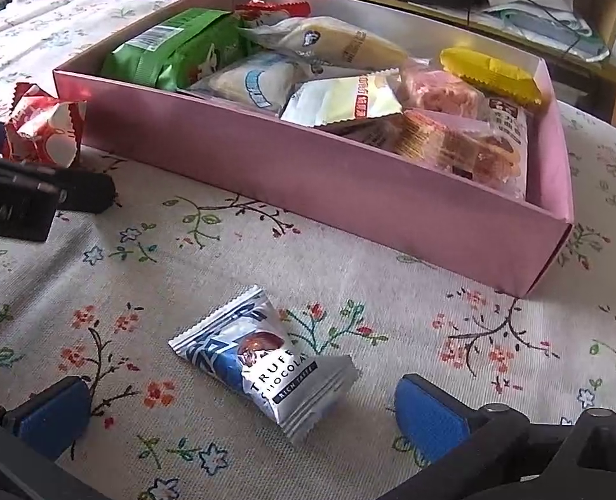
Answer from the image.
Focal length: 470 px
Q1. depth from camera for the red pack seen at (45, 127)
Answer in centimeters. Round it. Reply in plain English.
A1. The red pack seen at (45, 127) has a depth from the camera of 19 centimeters.

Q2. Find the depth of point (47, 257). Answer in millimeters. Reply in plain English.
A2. In camera coordinates, point (47, 257) has a depth of 178 millimeters.

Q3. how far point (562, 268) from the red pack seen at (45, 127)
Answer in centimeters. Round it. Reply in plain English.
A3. The estimated distance from the red pack seen at (45, 127) to point (562, 268) is 26 centimeters.

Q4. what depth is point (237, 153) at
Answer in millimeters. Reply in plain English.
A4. Point (237, 153) is at a depth of 200 millimeters.

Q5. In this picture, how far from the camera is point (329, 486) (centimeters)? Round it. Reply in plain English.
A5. From where the picture was taken, point (329, 486) is about 13 centimeters away.

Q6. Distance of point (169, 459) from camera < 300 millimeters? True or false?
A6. true

